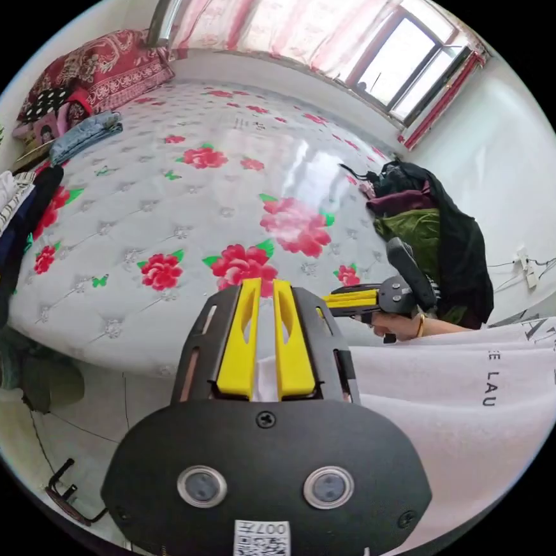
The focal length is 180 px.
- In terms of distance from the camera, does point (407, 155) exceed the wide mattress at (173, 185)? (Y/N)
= Y
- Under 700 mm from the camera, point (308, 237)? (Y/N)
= Y
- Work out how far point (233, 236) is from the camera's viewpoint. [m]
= 0.408
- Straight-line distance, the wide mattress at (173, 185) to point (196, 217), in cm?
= 14.3
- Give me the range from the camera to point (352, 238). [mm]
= 569
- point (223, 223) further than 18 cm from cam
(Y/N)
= Y
